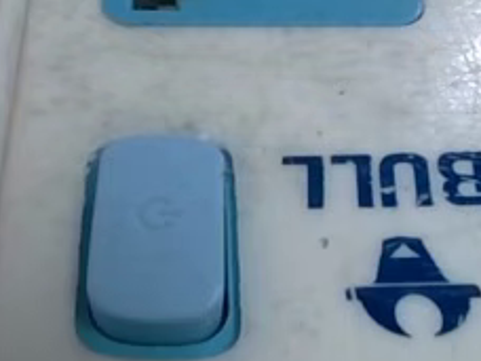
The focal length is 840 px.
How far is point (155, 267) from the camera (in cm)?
6.4
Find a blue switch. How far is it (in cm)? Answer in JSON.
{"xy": [157, 245], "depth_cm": 6.5}
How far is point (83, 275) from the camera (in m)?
0.066
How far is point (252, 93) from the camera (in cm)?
7.6
